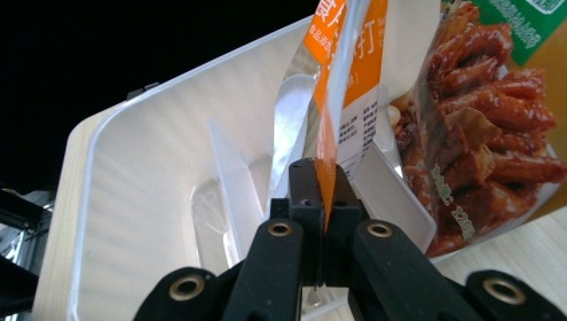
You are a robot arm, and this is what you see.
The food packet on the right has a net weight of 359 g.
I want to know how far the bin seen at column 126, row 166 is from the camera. The depth of the bin seen at column 126, row 166 is 7.2 inches.
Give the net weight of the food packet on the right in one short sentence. The food packet on the right has a net weight of 359 g.
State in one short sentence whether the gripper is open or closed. The gripper is closed on the edge of a package.
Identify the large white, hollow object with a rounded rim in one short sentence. It is a plastic tub.
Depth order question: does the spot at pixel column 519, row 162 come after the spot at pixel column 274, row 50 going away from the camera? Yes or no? No.
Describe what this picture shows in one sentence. A black gripper holds an orange and clear package with a plastic utensil inside over a white plastic tub, next to a food packet picturing pieces in a reddish-brown sauce.
